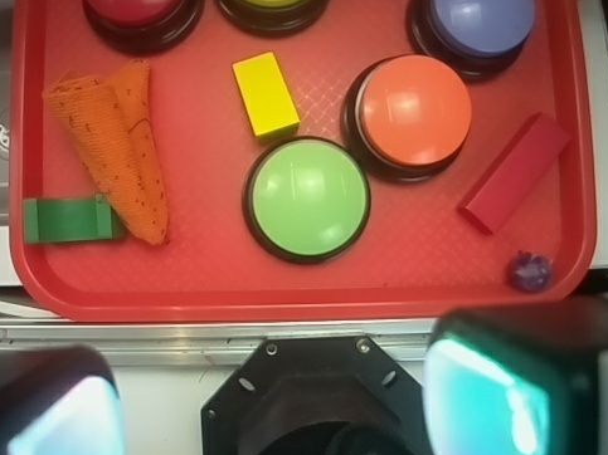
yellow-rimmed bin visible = False.
red tray visible = True.
camera-to-orange cloth distance = 234 millimetres.
